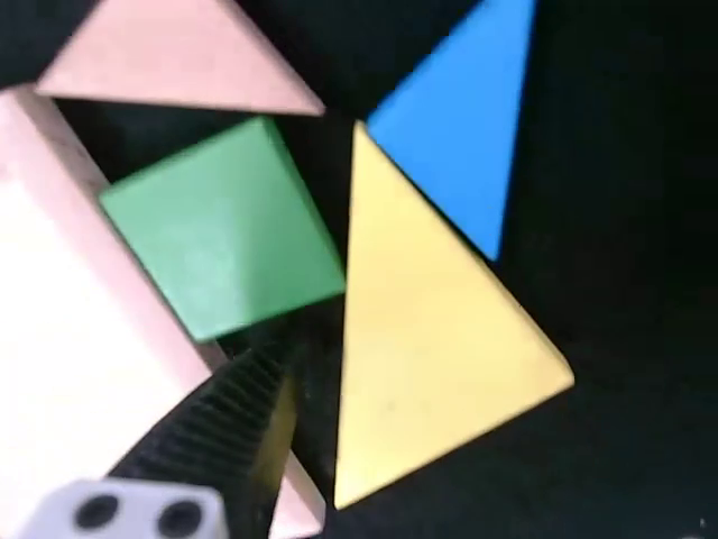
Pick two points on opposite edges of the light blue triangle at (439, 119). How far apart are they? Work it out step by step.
Actual size ≈ 2.4 cm
Edge pixels: (375, 110), (516, 130)
Apparent size = sqrt((516 - 375)^2 + (130 - 110)^2) = 142 px
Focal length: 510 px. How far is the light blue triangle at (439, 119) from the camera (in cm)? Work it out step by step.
Depth = focal length * actual size / apparent size = 510 * 2.4 / 142 = 8.6 cm
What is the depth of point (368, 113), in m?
0.091
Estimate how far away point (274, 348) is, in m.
0.112
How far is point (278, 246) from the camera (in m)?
0.098
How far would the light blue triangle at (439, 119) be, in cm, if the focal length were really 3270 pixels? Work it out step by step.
Depth = focal length * actual size / apparent size = 3270 * 2.4 / 142 = 55.3 cm
